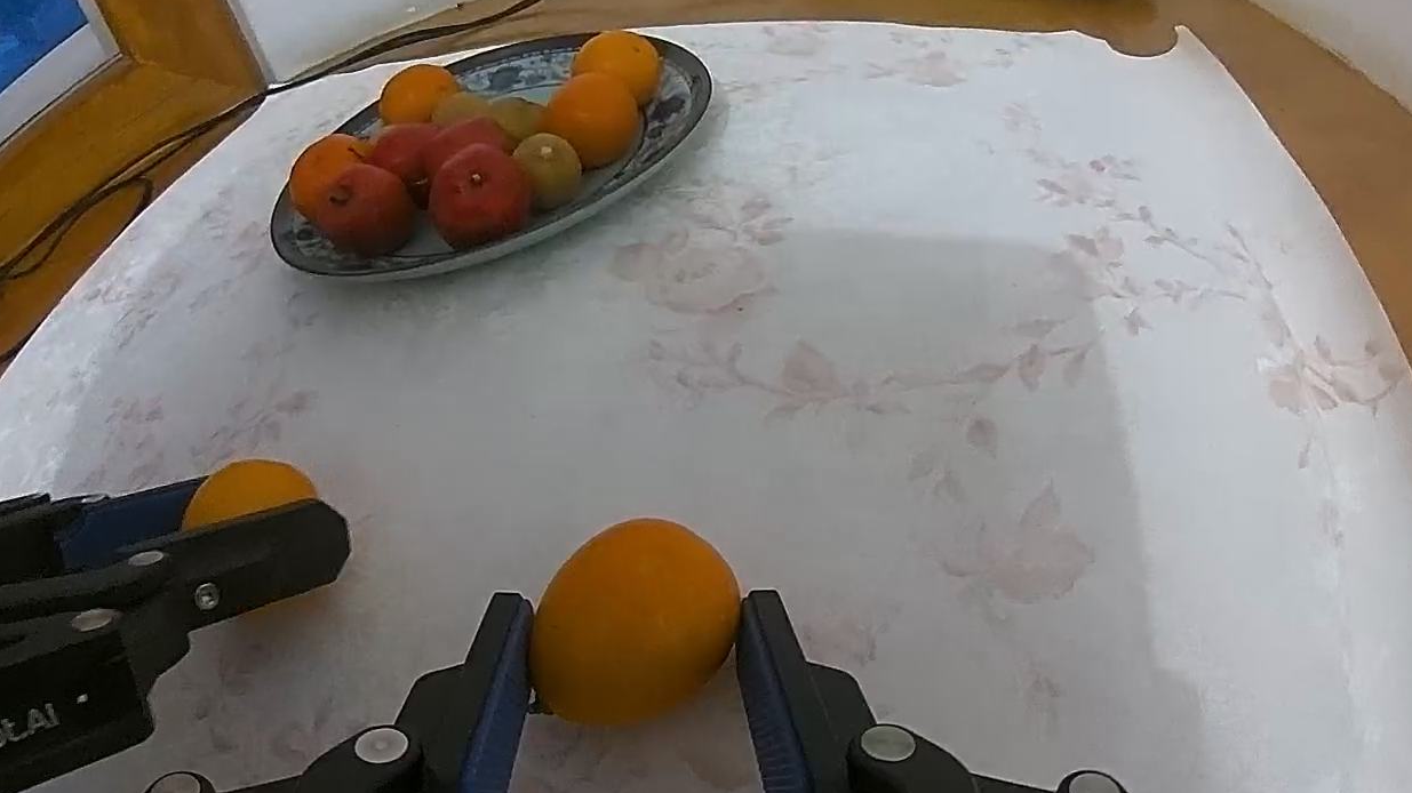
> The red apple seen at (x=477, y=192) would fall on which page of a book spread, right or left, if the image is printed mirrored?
right
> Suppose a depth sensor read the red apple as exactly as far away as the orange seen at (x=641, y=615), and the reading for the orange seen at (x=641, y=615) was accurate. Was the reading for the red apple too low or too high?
too low
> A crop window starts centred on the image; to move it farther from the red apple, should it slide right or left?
right
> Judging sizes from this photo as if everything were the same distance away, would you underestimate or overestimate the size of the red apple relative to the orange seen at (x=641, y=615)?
underestimate
